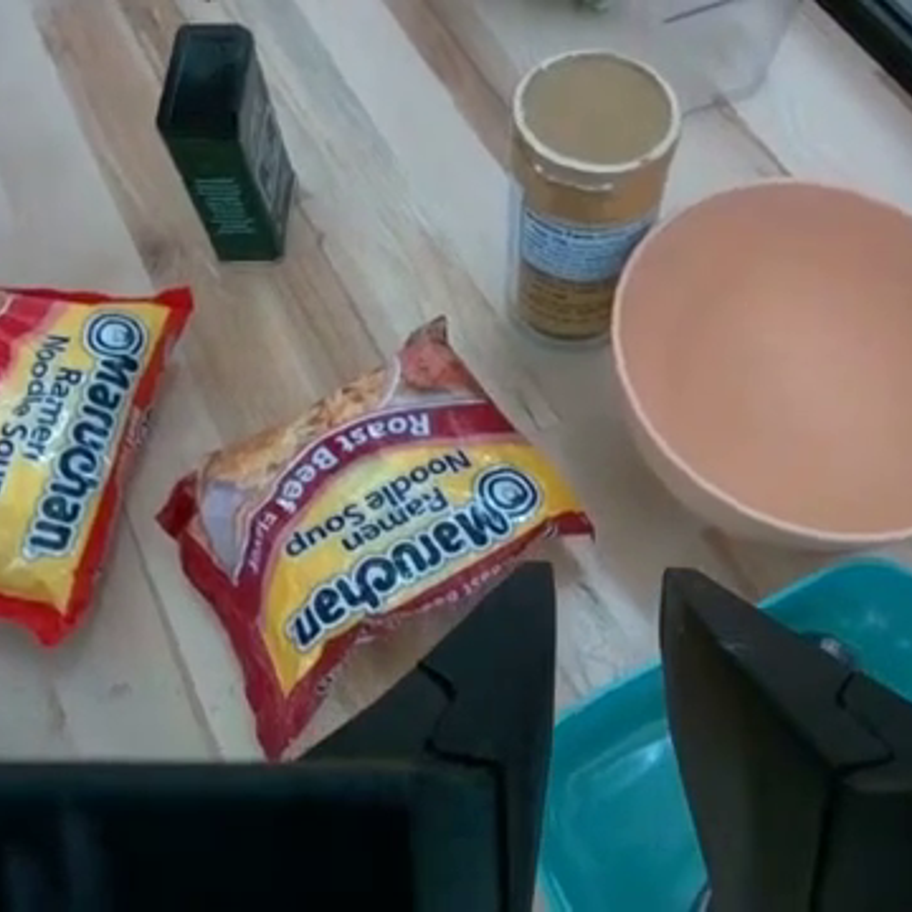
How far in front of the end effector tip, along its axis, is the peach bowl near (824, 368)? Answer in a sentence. To be level with the peach bowl, the gripper must still advance 246 millimetres.
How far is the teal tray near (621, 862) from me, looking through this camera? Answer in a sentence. In this image, the depth of the teal tray is roughly 276 millimetres.
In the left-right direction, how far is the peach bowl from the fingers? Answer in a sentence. The lateral move that lines the hand up with the peach bowl is 112 millimetres right.
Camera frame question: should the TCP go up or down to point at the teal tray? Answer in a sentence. In the wrist camera frame, the gripper points at the teal tray by going down.
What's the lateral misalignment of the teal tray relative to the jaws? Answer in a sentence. With respect to the gripper tips, the lateral displacement of the teal tray is 18 millimetres right.
